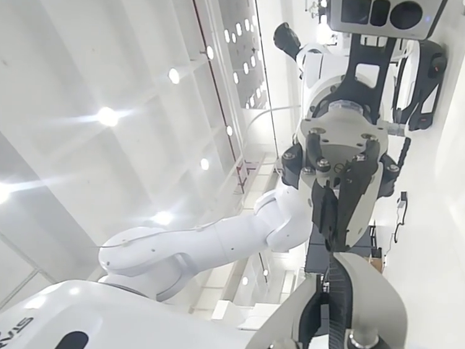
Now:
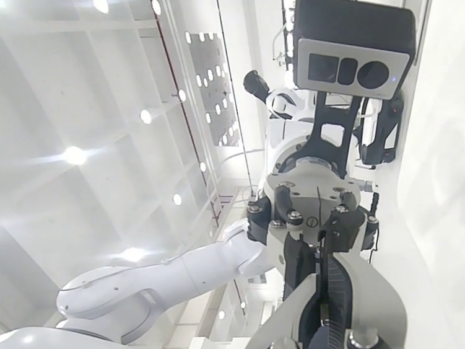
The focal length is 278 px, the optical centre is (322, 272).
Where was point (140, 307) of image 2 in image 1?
[173, 269]
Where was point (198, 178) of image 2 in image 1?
[225, 143]
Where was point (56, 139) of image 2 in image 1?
[89, 98]
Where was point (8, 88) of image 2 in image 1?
[43, 45]
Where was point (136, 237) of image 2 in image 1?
[166, 201]
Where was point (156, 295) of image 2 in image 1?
[188, 259]
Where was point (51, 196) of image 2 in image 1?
[87, 157]
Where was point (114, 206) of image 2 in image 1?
[145, 169]
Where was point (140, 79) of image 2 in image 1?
[168, 34]
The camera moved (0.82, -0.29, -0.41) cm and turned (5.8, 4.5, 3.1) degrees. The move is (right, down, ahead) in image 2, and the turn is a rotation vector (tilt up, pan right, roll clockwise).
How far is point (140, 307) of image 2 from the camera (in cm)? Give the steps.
Same point in image 1: (173, 269)
Lens distortion: small
With the camera's turn undone = (173, 269) rotated by (-5.8, -4.5, -3.1) degrees = (143, 307)
Parallax in x = 143 − 140 = 3 px, too small to triangulate
Depth by eye ≈ 47.8 cm
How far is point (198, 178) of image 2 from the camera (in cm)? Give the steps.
Same point in image 1: (225, 143)
Lens distortion: small
With the camera's turn undone = (225, 143) rotated by (-5.8, -4.5, -3.1) degrees = (198, 178)
Parallax in x = 198 − 198 = 0 px, too small to triangulate
Depth by eye ≈ 668.2 cm
